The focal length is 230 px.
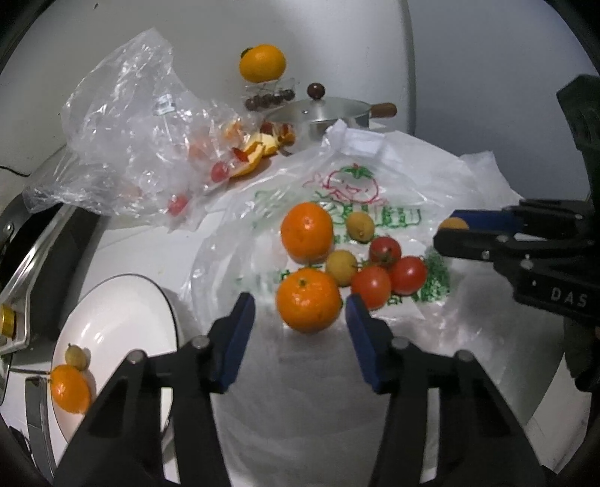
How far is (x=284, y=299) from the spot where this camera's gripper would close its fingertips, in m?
0.008

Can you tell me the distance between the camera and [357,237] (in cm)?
18.8

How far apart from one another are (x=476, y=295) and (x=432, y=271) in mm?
44

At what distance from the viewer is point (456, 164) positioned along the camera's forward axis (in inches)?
8.81

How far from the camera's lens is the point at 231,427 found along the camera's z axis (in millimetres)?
100

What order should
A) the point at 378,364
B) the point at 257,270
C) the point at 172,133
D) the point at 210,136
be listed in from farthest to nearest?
the point at 210,136, the point at 172,133, the point at 257,270, the point at 378,364

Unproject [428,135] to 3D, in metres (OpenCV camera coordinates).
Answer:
(0.330, -0.269, 0.467)

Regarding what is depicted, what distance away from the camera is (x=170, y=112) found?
0.233 meters

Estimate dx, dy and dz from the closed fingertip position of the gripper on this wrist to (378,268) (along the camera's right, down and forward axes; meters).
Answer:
(0.053, -0.018, 0.012)

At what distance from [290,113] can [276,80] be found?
164 mm

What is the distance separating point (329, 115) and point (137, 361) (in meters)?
0.328

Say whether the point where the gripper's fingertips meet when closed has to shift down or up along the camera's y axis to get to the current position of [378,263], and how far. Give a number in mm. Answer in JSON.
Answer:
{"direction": "up", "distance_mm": 20}

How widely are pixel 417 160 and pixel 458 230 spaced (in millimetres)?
226

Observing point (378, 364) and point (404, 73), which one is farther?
point (404, 73)

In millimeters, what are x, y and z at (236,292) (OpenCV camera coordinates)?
(-48, 40, 174)

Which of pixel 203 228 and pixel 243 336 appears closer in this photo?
pixel 243 336

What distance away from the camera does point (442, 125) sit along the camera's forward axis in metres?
0.410

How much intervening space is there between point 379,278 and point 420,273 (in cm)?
3.0

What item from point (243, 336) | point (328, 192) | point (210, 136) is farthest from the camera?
point (210, 136)

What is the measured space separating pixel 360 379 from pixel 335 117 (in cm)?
29.8

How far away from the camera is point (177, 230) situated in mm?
257

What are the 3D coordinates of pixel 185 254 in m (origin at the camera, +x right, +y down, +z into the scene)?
(-0.118, 0.014, 0.221)

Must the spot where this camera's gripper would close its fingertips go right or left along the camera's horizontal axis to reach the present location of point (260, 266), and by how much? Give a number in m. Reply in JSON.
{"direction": "left", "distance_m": 0.031}

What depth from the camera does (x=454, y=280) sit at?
14.8cm

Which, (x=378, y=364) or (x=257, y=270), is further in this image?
(x=257, y=270)

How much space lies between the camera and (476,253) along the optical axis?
0.329 ft

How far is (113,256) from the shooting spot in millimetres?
244
